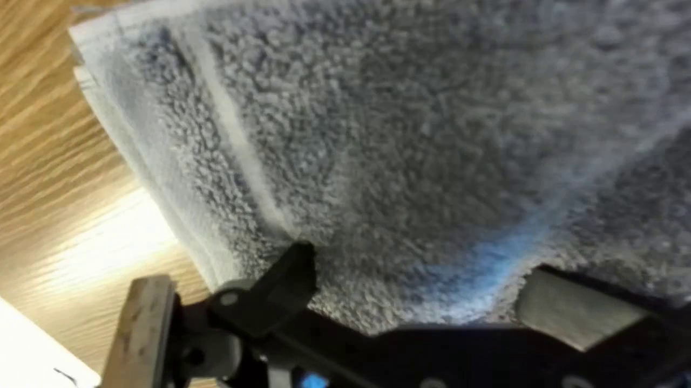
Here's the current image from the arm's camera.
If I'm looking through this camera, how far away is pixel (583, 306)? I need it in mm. 93 mm
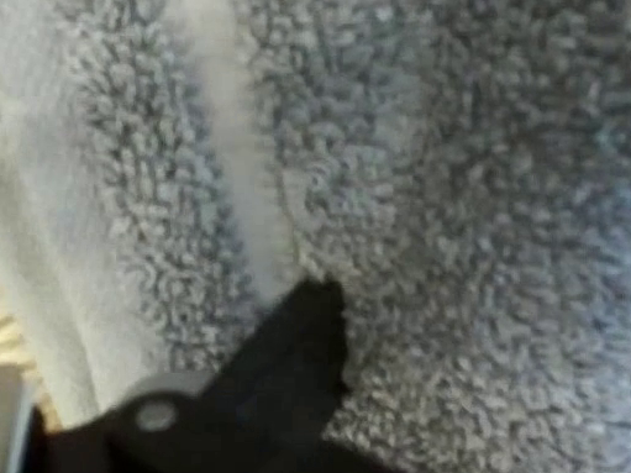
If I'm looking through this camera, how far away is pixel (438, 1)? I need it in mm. 130 mm
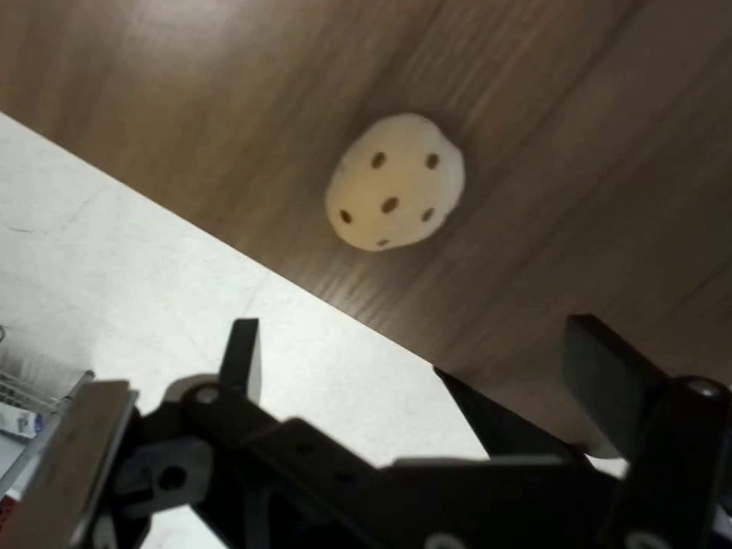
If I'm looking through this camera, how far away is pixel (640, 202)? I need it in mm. 225 mm
